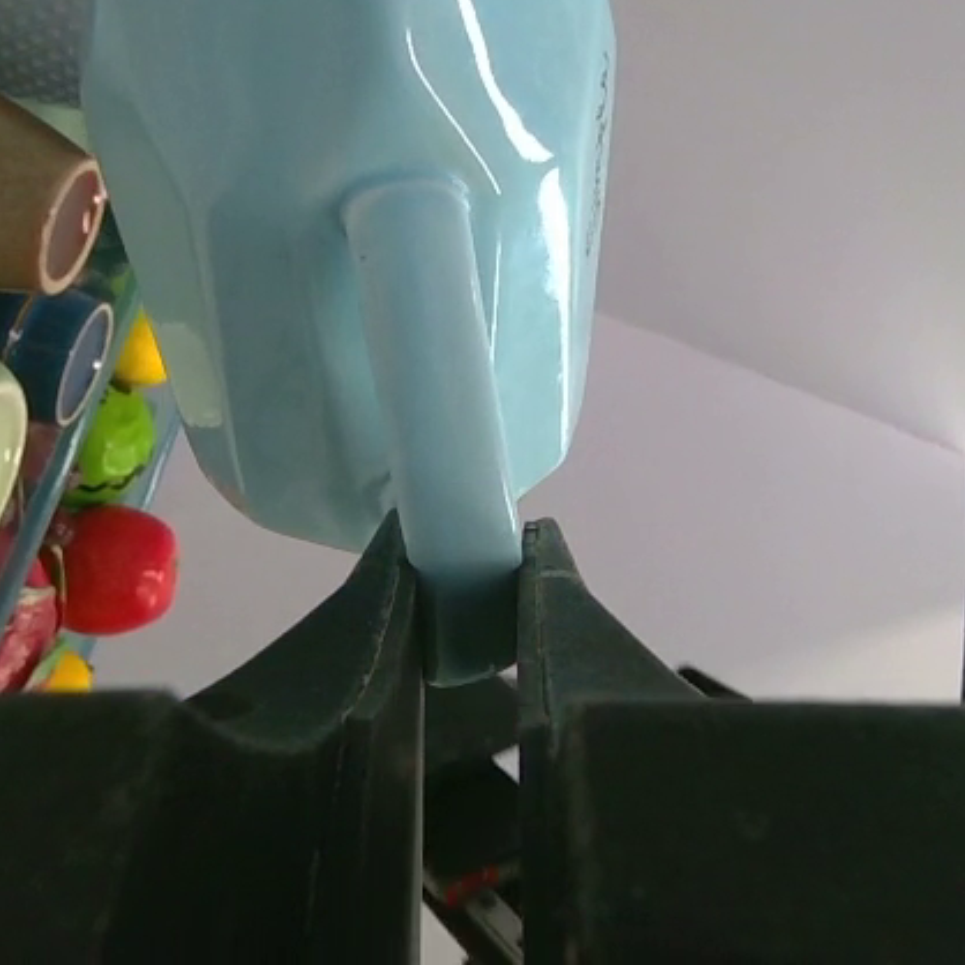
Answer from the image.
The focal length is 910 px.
Query: To pick up the handle seen at (x=407, y=227), how wide is it across?
A. 1.4 centimeters B. 6.4 centimeters C. 13.5 centimeters D. 3.0 centimeters
Result: A. 1.4 centimeters
Query: Distance from the light blue mug seen at (x=352, y=63) to the handle seen at (x=407, y=227)?
Result: 1.9 centimeters.
